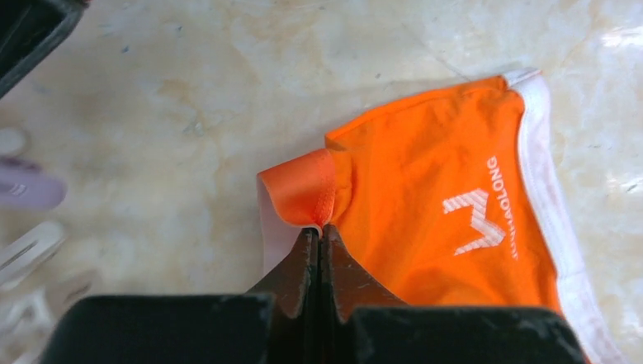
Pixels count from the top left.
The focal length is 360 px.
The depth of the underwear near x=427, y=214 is twenty centimetres.
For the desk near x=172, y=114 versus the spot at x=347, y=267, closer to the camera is the spot at x=347, y=267.
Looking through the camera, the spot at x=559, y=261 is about twenty centimetres away.
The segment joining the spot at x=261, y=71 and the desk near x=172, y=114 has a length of six centimetres.
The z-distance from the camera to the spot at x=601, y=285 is twenty-one centimetres.
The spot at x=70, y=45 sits twenty-one centimetres from the camera.
